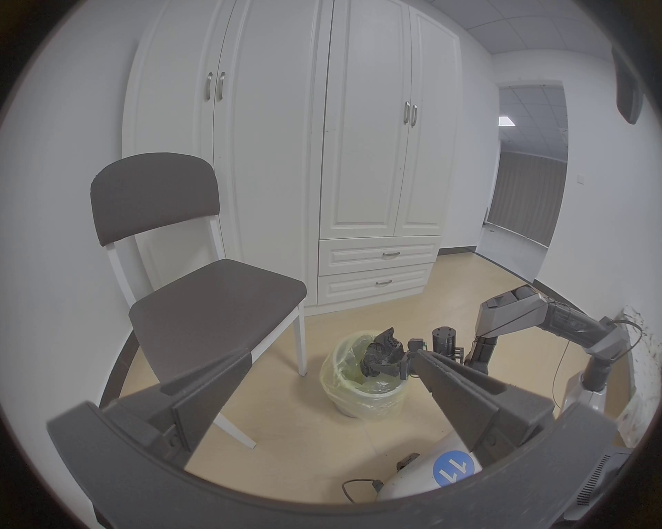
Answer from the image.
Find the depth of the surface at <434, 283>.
134 centimetres

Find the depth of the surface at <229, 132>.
47 centimetres

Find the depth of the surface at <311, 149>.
59 centimetres

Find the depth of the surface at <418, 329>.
89 centimetres

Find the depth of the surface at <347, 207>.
74 centimetres

